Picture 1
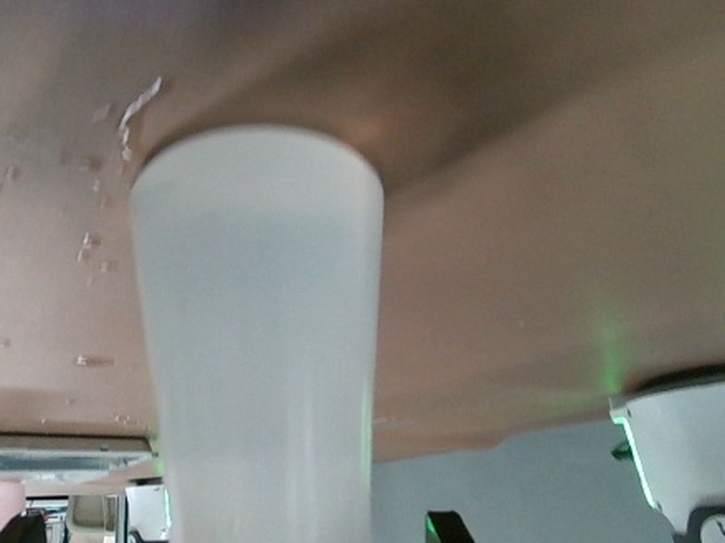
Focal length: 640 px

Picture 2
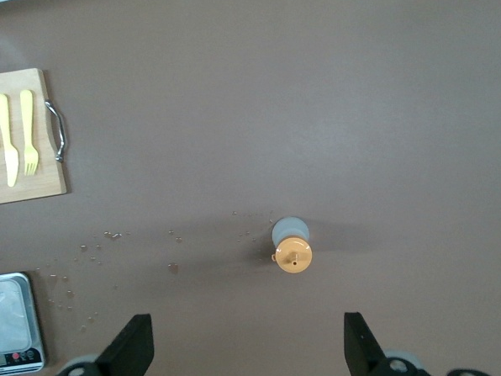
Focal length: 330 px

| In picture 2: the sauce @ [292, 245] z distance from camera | 466mm |
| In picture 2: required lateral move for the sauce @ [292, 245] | right |
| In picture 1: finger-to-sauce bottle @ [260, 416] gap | 33mm |
